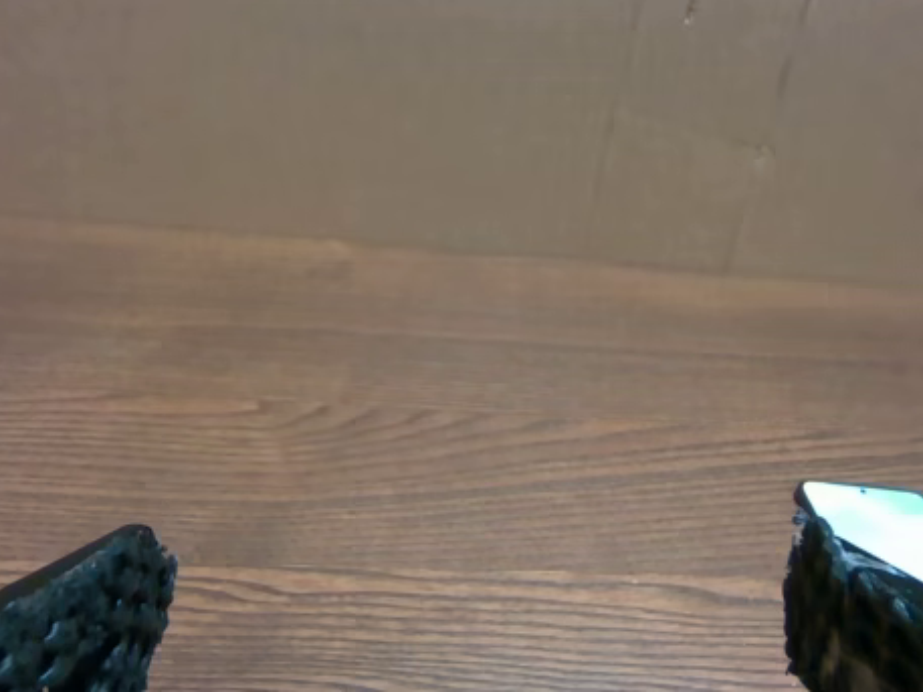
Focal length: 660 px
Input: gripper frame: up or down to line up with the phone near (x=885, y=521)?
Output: down
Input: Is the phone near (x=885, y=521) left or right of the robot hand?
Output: right
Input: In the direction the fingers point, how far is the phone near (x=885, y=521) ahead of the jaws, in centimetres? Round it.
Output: 20 cm
